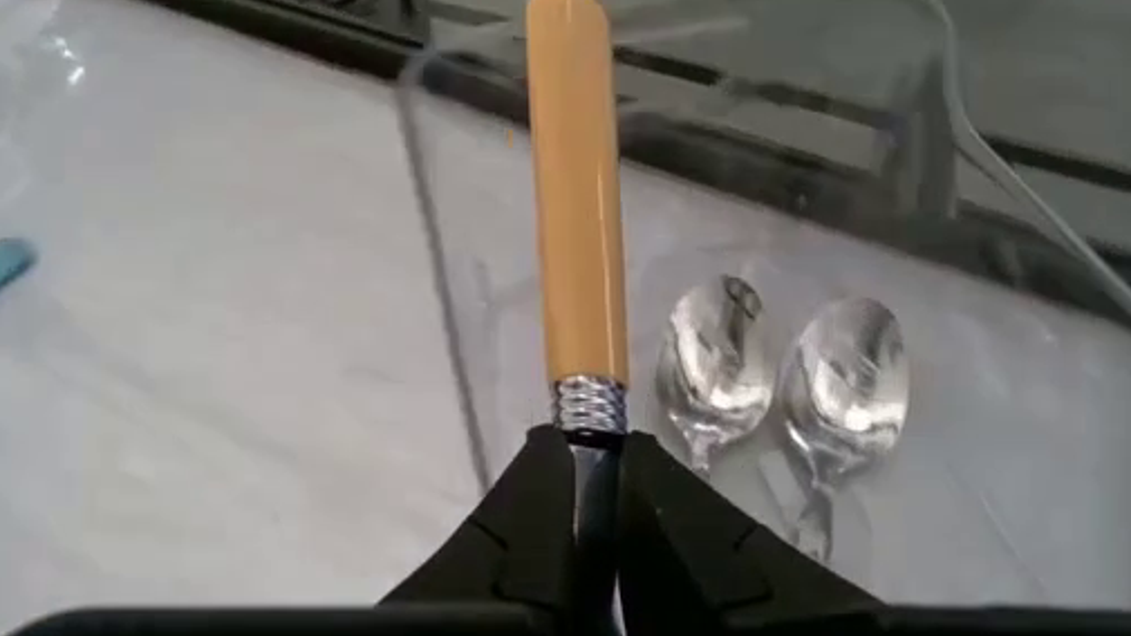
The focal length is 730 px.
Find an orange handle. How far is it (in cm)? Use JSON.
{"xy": [569, 45], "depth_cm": 13.6}
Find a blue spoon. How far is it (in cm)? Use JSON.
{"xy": [7, 258], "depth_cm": 32.3}
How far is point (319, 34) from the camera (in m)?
0.412
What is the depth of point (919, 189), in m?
0.296
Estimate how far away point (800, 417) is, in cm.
24.9
